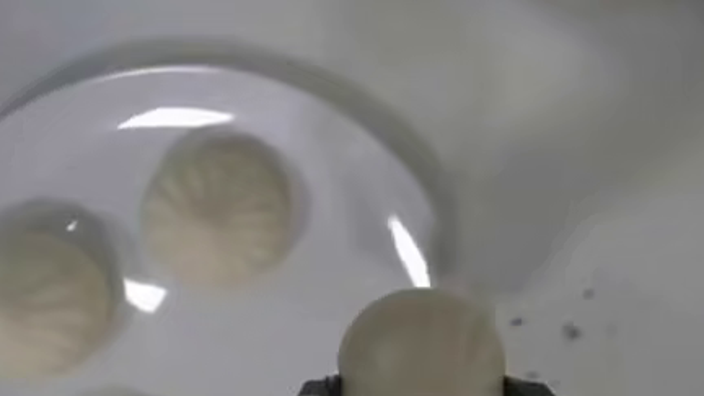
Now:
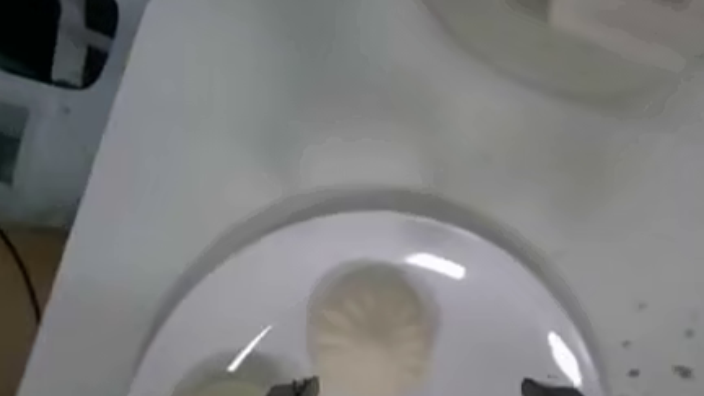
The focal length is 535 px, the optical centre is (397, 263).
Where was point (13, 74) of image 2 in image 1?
out of view
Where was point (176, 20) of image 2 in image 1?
out of view
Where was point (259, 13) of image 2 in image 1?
out of view
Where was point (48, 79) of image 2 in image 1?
out of view
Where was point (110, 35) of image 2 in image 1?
out of view
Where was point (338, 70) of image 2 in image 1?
out of view
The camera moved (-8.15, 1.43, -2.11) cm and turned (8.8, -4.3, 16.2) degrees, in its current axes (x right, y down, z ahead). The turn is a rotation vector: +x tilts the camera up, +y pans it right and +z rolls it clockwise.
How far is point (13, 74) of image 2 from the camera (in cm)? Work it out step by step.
In image 1: out of view, so can't triangulate
Depth: about 80.5 cm
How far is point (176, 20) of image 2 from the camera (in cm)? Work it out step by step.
In image 1: out of view, so can't triangulate
Depth: about 37.3 cm
